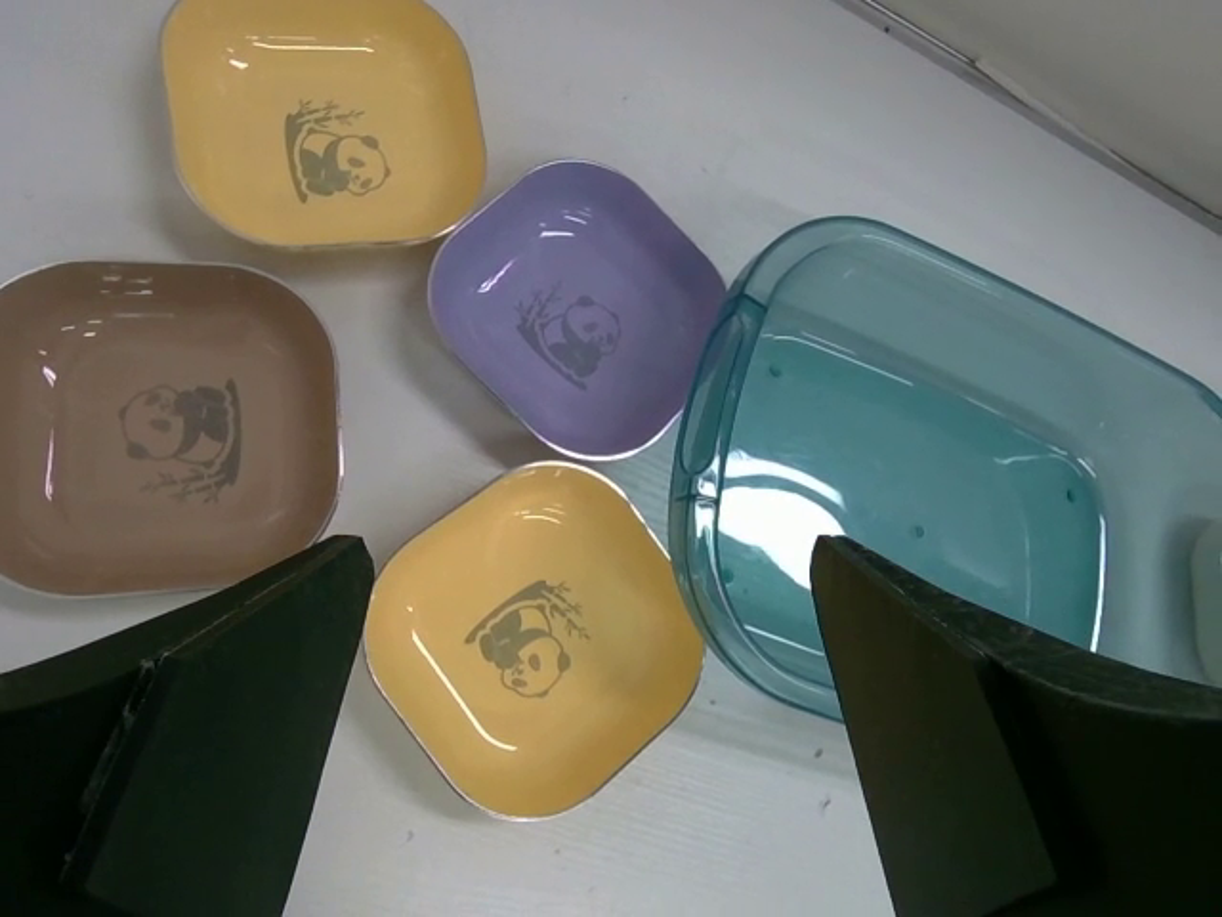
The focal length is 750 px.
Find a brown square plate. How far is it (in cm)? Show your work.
Location: (172, 400)
Endpoints: (170, 264), (170, 589)
Size in the image = 589 - 264 = 325 px
Physical size ≈ 14.3 cm
Depth = focal length × physical size / size in the image = 750 × 14.3 / 325 = 33.0 cm
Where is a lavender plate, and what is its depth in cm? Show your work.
Location: (569, 295)
Endpoints: (496, 395), (671, 219)
Size in the image = √((671 - 496)² + (395 - 219)²) = 248 px
Physical size ≈ 13.7 cm
Depth = focal length × physical size / size in the image = 750 × 13.7 / 248 = 41.4 cm
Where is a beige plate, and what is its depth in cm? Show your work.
Location: (531, 640)
Endpoints: (445, 517), (627, 760)
Size in the image = √((627 - 445)² + (760 - 517)²) = 304 px
Physical size ≈ 14.3 cm
Depth = focal length × physical size / size in the image = 750 × 14.3 / 304 = 35.3 cm
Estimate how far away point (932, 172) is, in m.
0.520
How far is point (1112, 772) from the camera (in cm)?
6.1
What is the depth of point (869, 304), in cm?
44.3
